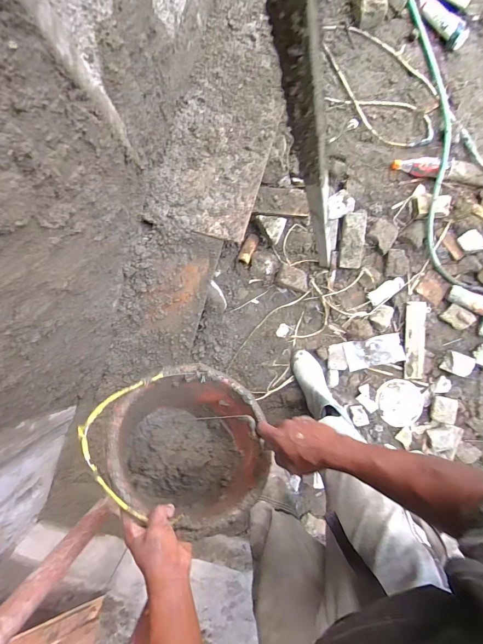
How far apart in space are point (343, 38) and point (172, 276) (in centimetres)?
126.7

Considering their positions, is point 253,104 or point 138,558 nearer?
point 138,558

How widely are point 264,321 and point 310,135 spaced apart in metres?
0.876

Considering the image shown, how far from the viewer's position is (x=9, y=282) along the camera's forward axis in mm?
603

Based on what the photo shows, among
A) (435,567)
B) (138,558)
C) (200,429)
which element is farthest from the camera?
(200,429)

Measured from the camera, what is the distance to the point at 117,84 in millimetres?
791

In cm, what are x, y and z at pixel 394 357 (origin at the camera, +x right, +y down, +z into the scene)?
(60.3, 14.2, 124.9)

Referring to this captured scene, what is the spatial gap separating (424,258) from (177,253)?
3.210ft

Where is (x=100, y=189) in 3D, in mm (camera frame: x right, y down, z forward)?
(-368, -346, 826)

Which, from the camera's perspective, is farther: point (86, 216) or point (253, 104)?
point (253, 104)

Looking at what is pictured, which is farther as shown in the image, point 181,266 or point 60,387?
point 181,266

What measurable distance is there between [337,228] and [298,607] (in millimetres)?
1159

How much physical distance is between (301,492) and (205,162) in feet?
4.372

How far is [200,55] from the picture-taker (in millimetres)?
1231

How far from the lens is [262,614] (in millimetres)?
600

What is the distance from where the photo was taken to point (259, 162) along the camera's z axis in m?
1.168

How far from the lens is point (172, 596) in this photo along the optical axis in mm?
392

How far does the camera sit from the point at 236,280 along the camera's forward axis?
1241 millimetres

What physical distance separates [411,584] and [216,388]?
434mm

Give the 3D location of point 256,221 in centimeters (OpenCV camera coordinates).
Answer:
(5.7, -39.1, 123.1)

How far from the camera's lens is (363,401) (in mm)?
1258

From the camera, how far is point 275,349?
1.268 meters

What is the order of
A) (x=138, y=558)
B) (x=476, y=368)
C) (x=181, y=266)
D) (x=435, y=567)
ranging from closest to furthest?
(x=138, y=558) < (x=435, y=567) < (x=181, y=266) < (x=476, y=368)
